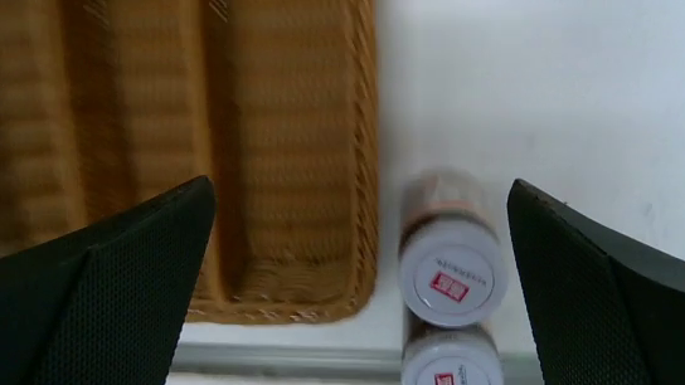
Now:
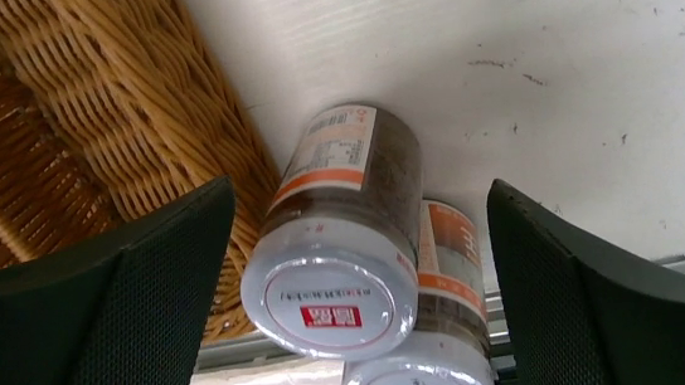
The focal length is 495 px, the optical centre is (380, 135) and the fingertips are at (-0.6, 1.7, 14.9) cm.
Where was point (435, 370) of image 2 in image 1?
[474, 359]
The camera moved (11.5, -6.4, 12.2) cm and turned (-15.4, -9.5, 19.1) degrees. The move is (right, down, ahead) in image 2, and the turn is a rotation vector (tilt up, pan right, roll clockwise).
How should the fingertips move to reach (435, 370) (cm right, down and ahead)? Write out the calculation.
Same point in image 1: (474, 359)
Lens distortion: small
Corrected for the turn = (474, 359) rotated by (15.4, 9.5, -19.1) degrees = (598, 168)
Disparity in y = 168 − 370 = -202 px
Pixels from centre = 168 − 135 = 33 px
Depth = (focal length × move down − pixels from centre × move ahead) ÷ disparity = (495 × (-6.4) − 33 × 12.2) ÷ (-202) = (-3168 − 402.6) ÷ (-202) = -3570.6 ÷ (-202) = 17.7 cm
Right of the camera = (x − centre x) × depth ÷ focal length = (435 − 380) × 17.7 ÷ 495 = 2.0 cm
Down from the camera = (y − centre y) × depth ÷ focal length = (370 − 135) × 17.7 ÷ 495 = 8.4 cm
Offset = (right, down, depth) − fingertips = (2.0, 8.4, 17.7) − (-0.6, 1.7, 14.9) = (2.6, 6.7, 2.8) cm
Would closing now pinch that exact spot? no
